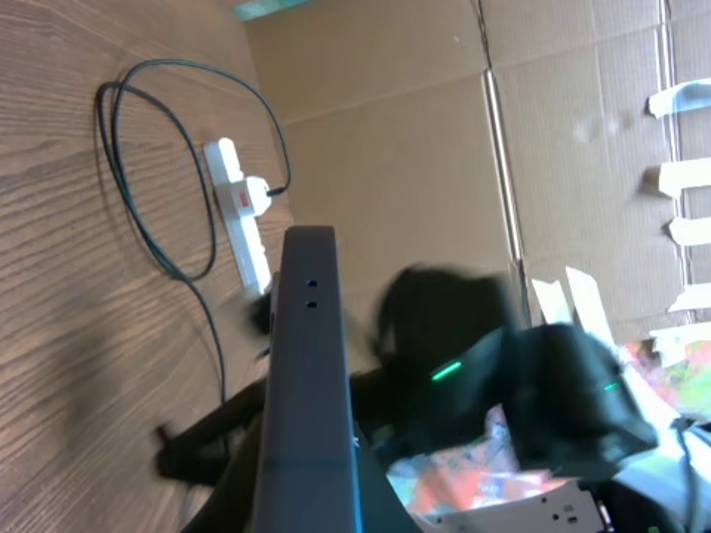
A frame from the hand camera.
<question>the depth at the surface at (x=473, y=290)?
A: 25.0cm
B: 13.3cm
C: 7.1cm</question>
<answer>A: 25.0cm</answer>
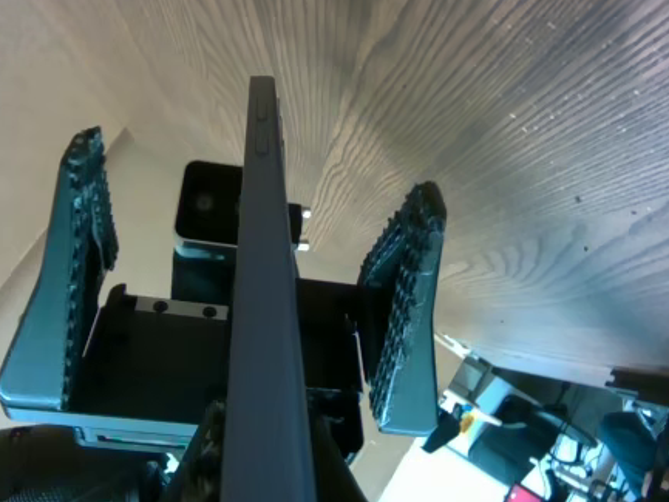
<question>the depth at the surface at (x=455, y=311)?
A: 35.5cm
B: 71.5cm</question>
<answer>B: 71.5cm</answer>
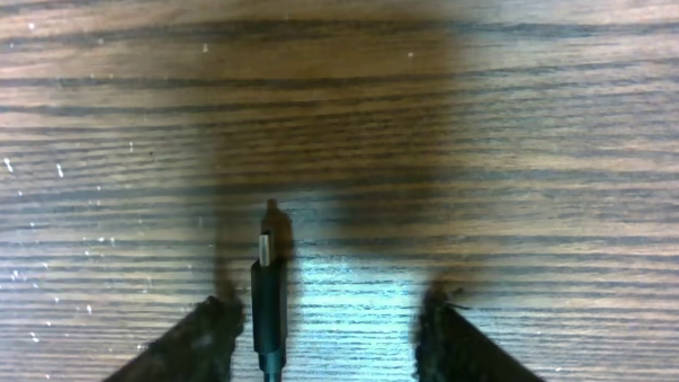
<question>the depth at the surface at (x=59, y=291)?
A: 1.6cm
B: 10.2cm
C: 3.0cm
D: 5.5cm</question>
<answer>B: 10.2cm</answer>
